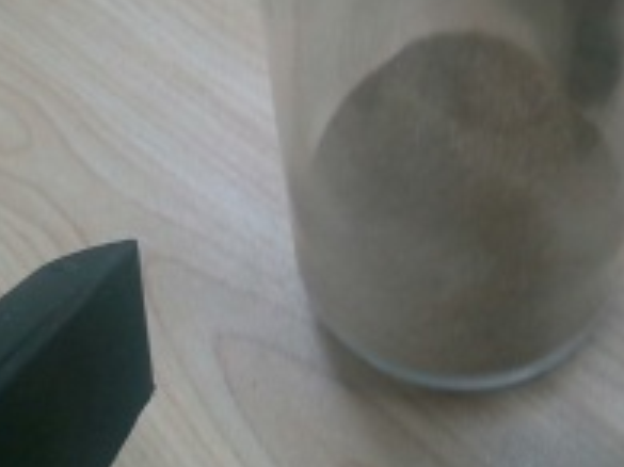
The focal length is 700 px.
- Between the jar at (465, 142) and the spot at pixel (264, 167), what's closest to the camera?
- the jar at (465, 142)
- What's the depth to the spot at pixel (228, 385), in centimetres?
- 12.0 centimetres
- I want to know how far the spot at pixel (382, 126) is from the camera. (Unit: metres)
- 0.079 metres
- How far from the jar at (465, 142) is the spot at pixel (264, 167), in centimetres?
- 7.3 centimetres
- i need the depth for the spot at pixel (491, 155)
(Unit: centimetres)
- 7.8 centimetres
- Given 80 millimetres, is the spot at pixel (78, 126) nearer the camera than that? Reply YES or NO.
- NO
